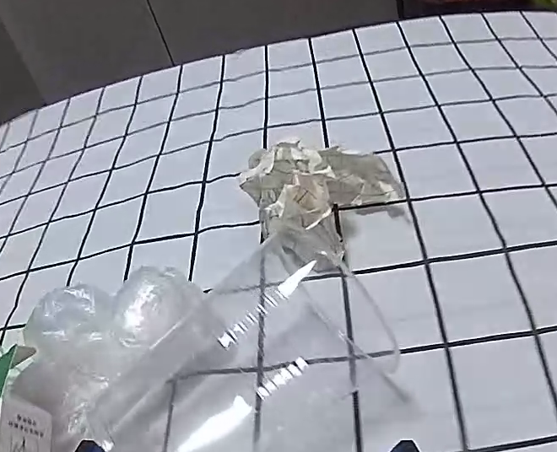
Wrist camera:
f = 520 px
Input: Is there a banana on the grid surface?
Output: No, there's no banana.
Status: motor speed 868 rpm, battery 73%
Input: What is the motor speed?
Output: The motor speed is 868 rpm.
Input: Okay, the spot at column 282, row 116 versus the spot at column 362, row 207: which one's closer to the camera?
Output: the spot at column 362, row 207
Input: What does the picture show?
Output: A crumpled pale wad, a clear plastic container and some clear crinkled plastic sit on a white surface with a black grid pattern.
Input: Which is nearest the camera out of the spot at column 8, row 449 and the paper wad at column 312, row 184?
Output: the spot at column 8, row 449
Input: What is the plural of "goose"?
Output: The plural of "goose" is "geese".
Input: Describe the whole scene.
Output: A white surface with black grid lines fills most of the view, with a dark area beyond its far edge. A crumpled, pale wad lies near a shiny clear plastic container. At the left are rounded bundles of clear plastic and part of a white and green item.
